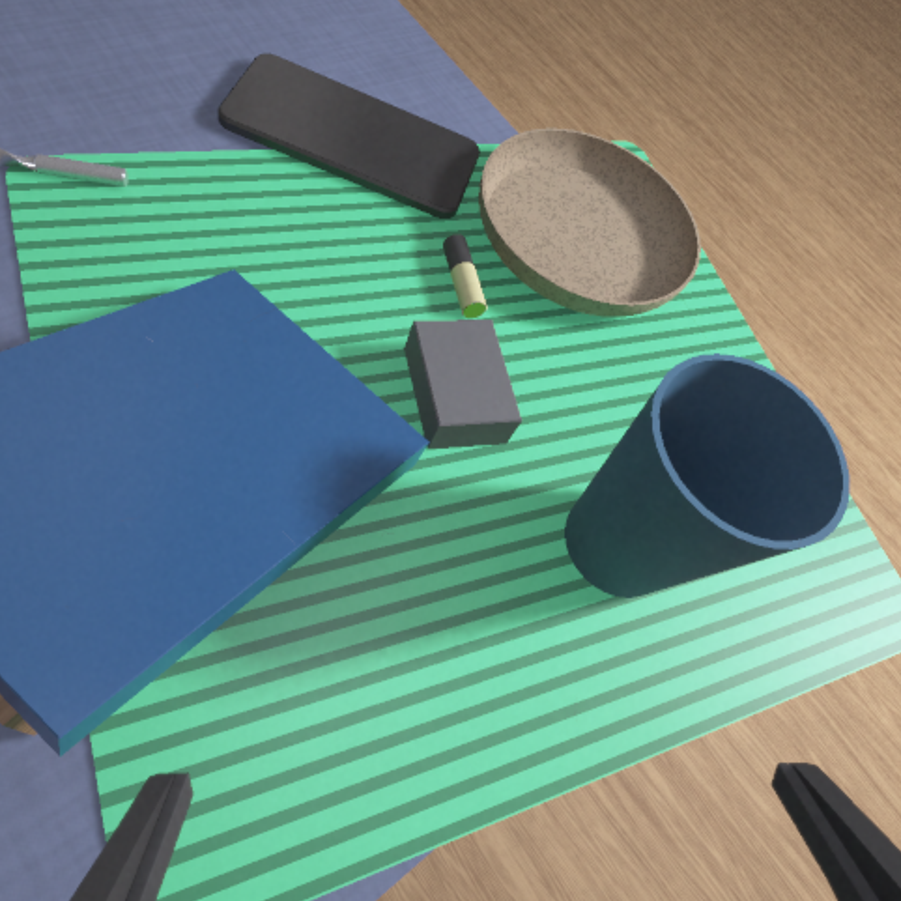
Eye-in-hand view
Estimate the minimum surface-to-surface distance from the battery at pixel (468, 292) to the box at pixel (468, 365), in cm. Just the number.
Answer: 2.0
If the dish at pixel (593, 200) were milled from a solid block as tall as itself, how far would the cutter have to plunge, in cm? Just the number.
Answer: 2.0
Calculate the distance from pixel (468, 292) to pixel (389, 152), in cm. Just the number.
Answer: 11.6
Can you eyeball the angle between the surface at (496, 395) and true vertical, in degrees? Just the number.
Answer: 90
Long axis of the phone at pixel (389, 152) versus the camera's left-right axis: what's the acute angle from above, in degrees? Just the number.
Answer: 15
